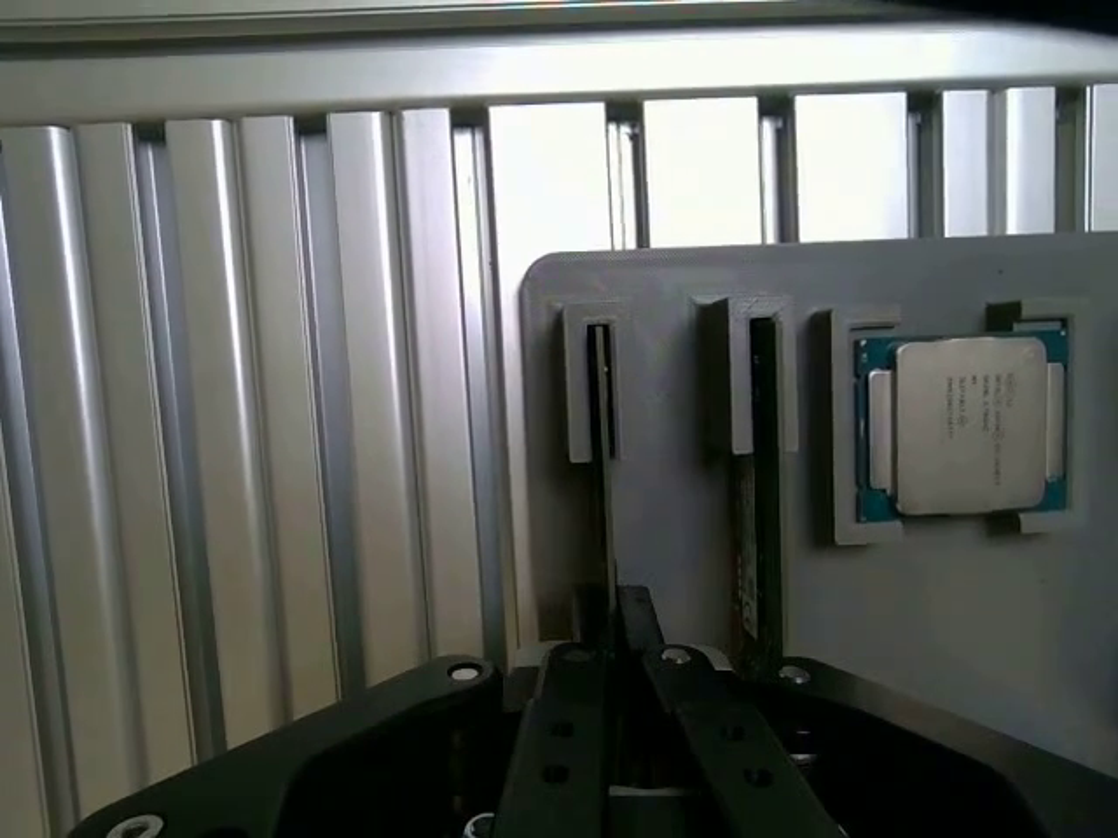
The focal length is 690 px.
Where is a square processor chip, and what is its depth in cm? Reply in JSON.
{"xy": [961, 414], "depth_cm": 16.3}
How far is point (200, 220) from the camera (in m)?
0.174
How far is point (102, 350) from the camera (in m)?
0.175
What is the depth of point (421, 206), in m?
0.176
